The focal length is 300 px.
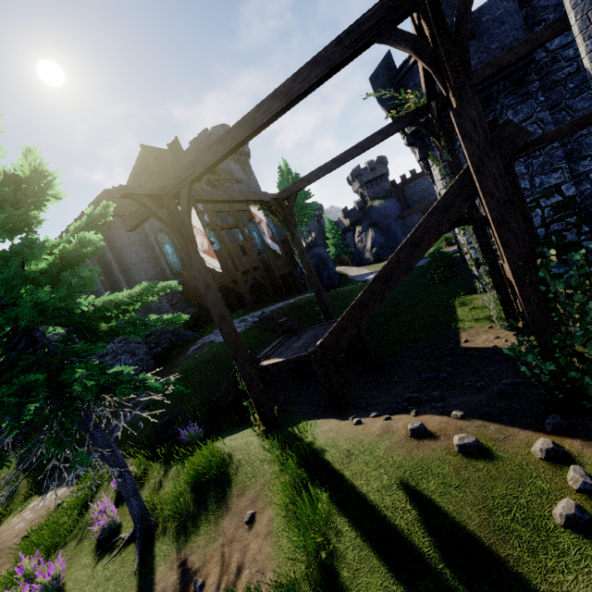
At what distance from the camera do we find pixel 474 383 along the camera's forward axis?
7.19 meters

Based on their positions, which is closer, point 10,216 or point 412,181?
point 10,216

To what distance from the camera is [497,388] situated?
576cm

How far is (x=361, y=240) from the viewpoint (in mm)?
55750

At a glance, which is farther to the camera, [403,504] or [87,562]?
[87,562]

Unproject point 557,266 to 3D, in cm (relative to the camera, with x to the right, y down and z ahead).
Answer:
(1034, -115, 1171)

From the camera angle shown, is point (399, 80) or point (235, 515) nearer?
point (235, 515)

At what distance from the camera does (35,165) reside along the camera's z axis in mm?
5453

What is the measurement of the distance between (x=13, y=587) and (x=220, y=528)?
243 inches

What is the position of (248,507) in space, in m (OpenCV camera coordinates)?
(-0.88, 3.91, 5.47)

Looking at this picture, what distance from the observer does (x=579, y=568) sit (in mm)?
2895

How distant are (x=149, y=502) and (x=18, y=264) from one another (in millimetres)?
5950

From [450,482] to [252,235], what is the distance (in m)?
34.9

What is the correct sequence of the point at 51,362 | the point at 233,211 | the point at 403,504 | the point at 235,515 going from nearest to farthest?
the point at 403,504
the point at 51,362
the point at 235,515
the point at 233,211

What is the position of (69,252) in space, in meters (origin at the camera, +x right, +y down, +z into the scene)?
(-3.74, -0.71, 4.89)

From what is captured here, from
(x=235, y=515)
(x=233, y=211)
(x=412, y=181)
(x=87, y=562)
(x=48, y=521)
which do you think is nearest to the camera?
(x=235, y=515)

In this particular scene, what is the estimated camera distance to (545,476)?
3746 millimetres

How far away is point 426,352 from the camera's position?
35.1 feet

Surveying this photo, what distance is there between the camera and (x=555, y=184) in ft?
36.3

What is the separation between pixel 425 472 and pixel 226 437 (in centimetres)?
529

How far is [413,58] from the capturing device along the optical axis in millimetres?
12148

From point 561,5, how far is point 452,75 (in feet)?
37.6

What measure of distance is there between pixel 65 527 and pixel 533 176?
19385 mm
